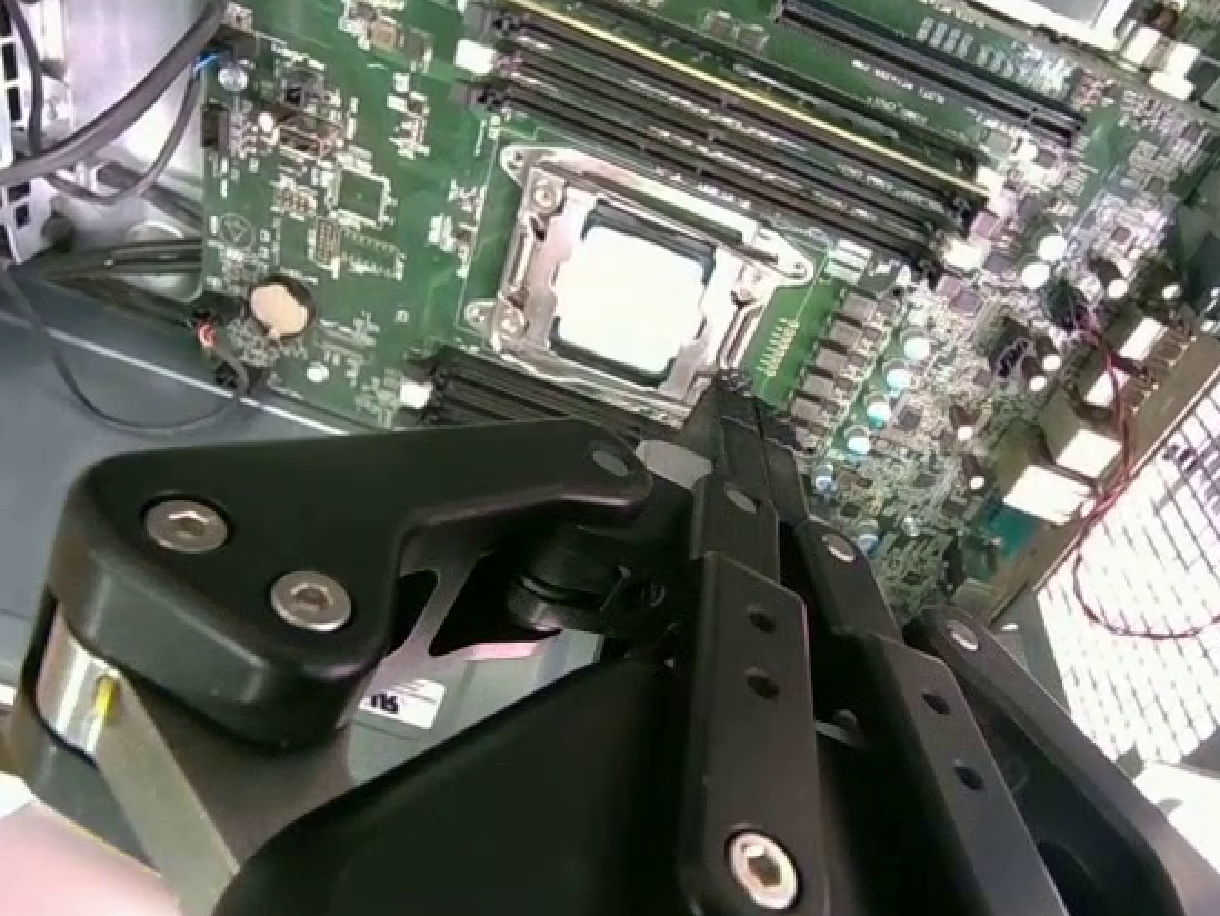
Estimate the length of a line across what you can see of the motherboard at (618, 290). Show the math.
True span ~ 31.7 cm
Edge pixels: (210, 290), (1178, 290)
Apparent span = 1178 - 210 = 968 px
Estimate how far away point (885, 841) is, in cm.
7.9
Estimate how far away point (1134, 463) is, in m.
0.270
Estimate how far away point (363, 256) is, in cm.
29.5
